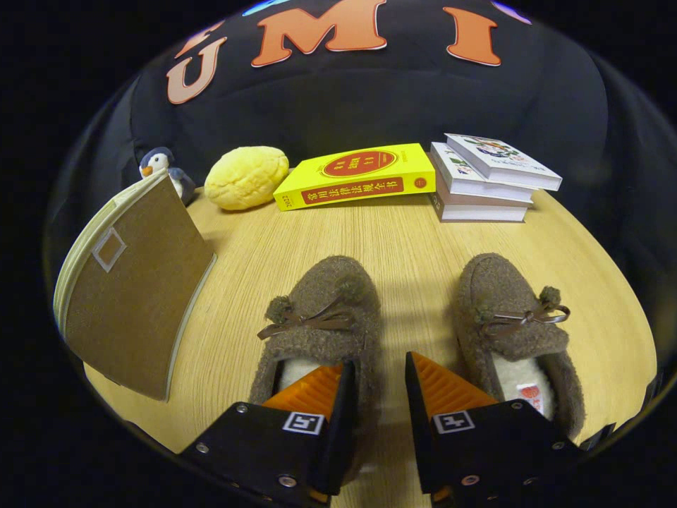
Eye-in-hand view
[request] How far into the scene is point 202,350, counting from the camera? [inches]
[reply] 8.1 in
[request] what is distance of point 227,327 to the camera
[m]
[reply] 0.229 m
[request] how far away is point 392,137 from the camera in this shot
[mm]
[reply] 528 mm
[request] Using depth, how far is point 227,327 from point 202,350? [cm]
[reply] 4.6 cm
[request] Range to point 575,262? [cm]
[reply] 21.3 cm
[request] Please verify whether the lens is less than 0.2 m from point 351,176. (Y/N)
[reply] N
